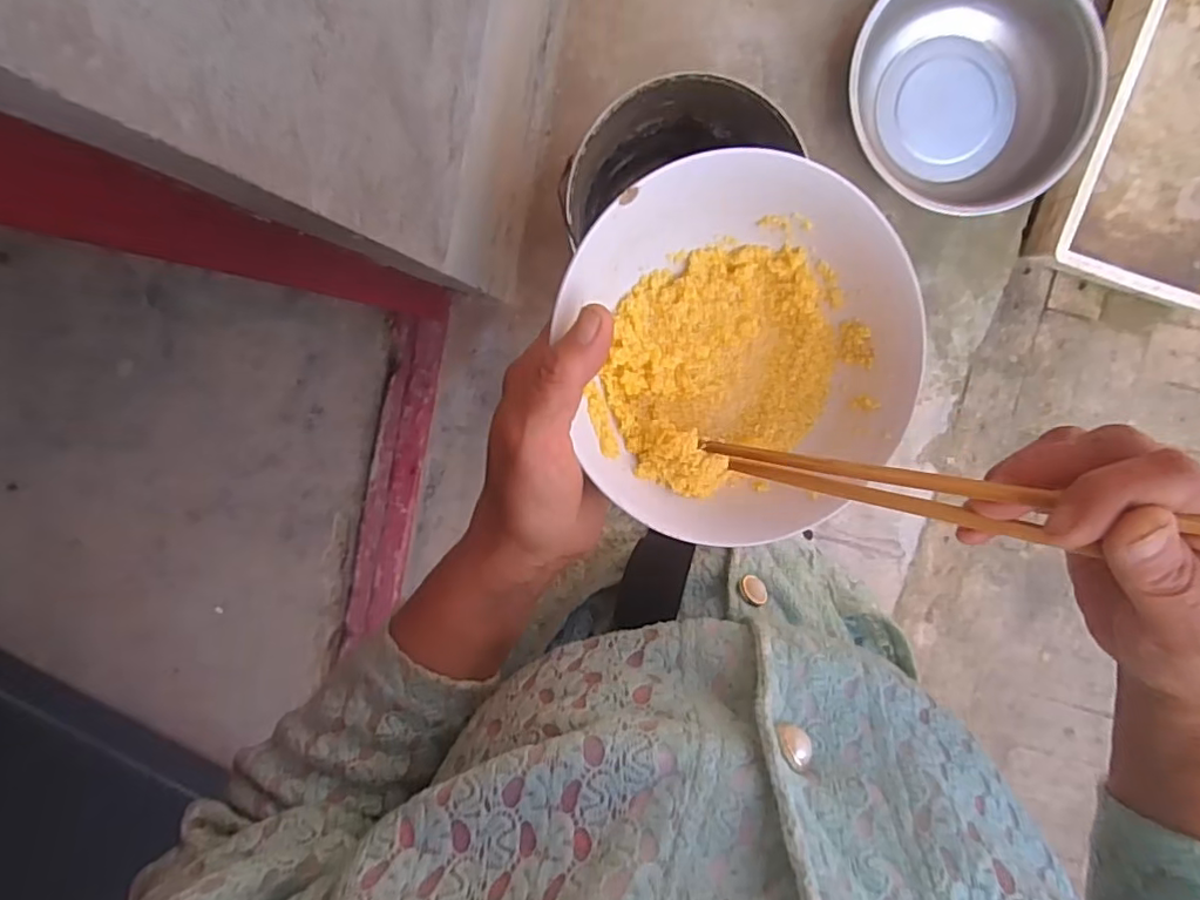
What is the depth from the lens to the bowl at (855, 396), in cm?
28.8
